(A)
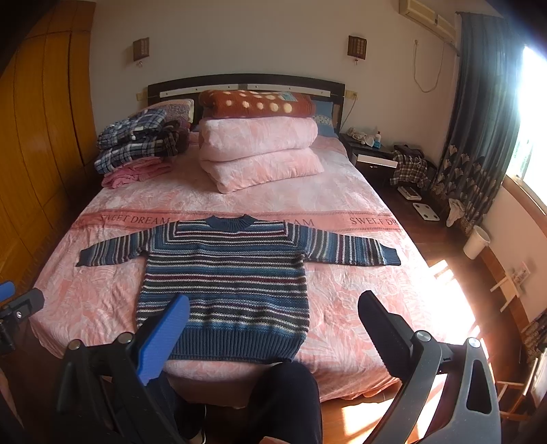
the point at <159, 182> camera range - 3.4 feet
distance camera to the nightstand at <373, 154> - 5.4 feet
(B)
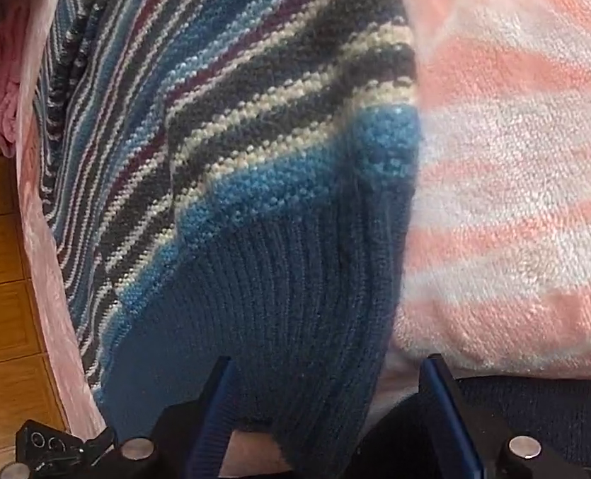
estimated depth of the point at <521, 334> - 0.3 feet
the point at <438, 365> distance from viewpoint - 0.3 feet
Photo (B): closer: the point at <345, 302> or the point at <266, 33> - the point at <345, 302>
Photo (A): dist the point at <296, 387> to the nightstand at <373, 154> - 6.1 feet
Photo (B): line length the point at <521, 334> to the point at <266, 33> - 0.5 feet
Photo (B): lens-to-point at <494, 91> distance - 0.3 feet
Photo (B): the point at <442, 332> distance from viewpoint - 0.4 feet
